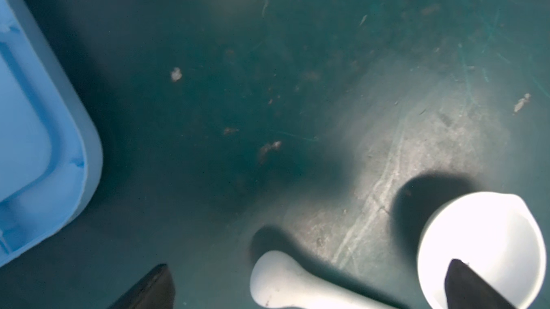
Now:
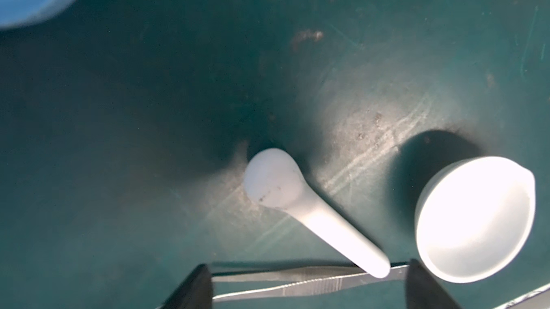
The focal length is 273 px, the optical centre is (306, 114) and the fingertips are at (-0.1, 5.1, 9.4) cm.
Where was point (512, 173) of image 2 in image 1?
[499, 203]
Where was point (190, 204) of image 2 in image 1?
out of view
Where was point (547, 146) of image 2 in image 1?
[537, 153]
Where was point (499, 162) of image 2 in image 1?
[477, 197]
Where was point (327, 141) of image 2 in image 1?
[316, 226]
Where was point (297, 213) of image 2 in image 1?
[305, 304]
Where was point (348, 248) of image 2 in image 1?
out of view
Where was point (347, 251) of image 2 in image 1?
out of view
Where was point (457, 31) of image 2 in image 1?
[394, 92]
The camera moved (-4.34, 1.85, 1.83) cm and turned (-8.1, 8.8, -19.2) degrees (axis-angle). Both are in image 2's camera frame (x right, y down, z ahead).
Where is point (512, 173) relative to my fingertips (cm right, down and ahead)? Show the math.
Match in image 1: (499, 203)
Lens distortion: small
Corrected for the turn = (499, 203) rotated by (8.1, -8.8, 19.2) degrees = (408, 202)
Disparity in x = 408 - 512 = -104 px
Pixels from centre = 408 - 306 = 102 px
Depth = (focal length · move right - pixels from centre · move ahead) / disparity = (273 · (-4.34) - 102 · 1.83) / (-104) = (-1184.82 - 186.66) / (-104) = -1371.48 / (-104) = 13.2 cm
Right of the camera ≈ 10.0 cm
Down from the camera ≈ 2.6 cm
From the fingertips = (right, down, depth) - fingertips = (10.0, 2.6, 13.2) - (-0.1, 5.1, 9.4) = (10.1, -2.5, 3.8) cm
Would closing now pinch that exact spot? no
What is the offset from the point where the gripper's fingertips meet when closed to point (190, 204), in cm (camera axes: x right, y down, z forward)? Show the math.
Match in image 1: out of view, so can't triangulate
Estimated depth ≈ 13.5 cm
Right of the camera ≈ -5.7 cm
Down from the camera ≈ 4.1 cm
From the fingertips = (right, down, depth) - fingertips = (-5.7, 4.1, 13.5) - (-0.1, 5.1, 9.4) = (-5.6, -1.0, 4.1) cm
Would closing now pinch that exact spot? no
